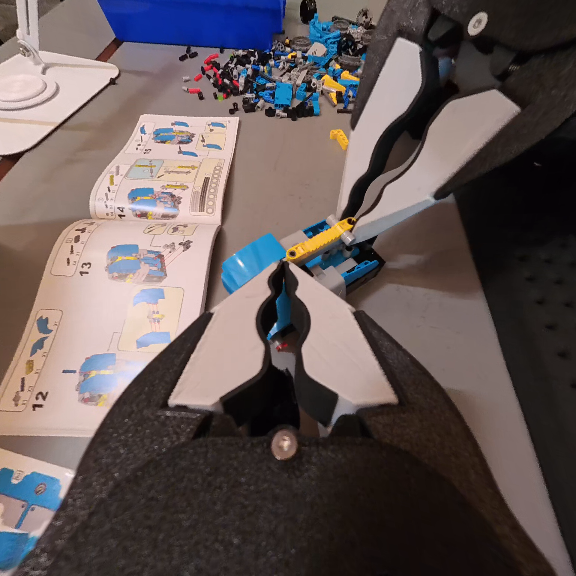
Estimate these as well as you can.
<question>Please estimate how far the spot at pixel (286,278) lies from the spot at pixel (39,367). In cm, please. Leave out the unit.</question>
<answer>19.4</answer>
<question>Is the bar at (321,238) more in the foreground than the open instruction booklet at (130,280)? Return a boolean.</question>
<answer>true</answer>
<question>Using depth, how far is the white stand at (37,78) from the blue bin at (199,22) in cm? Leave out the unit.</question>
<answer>25.2</answer>
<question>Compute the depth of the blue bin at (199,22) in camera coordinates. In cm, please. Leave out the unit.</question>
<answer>38.9</answer>
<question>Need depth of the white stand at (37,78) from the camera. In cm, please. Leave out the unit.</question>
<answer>33.1</answer>
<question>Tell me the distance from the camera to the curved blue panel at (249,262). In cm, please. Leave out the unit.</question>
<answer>16.6</answer>
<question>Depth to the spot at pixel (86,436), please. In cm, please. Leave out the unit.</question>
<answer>16.0</answer>
